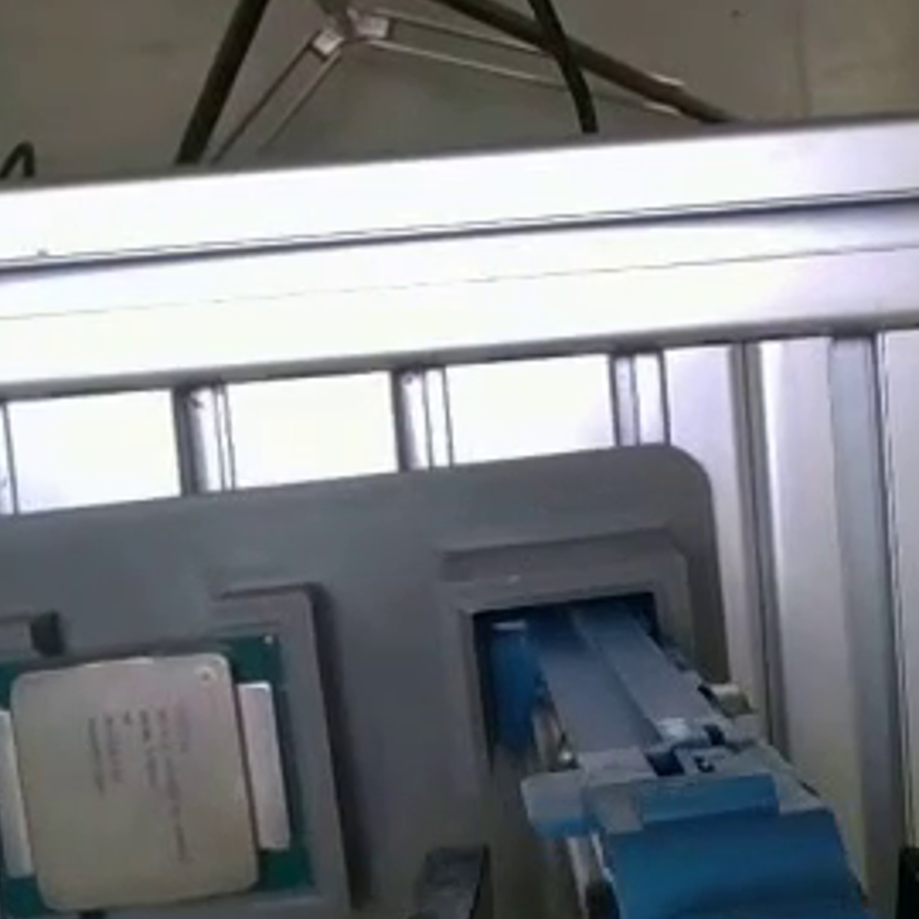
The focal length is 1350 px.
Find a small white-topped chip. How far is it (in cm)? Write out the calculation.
Location: (131, 753)
Opposite edges: (118, 662), (151, 905)
Size in pixels = √((151 - 118)² + (905 - 662)²) = 245 px
Physical size ≈ 4.3 cm
Depth = focal length × physical size / size in pixels = 1350 × 4.3 / 245 = 23.7 cm
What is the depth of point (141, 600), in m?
0.243
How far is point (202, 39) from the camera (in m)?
1.049
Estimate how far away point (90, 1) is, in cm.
104.8
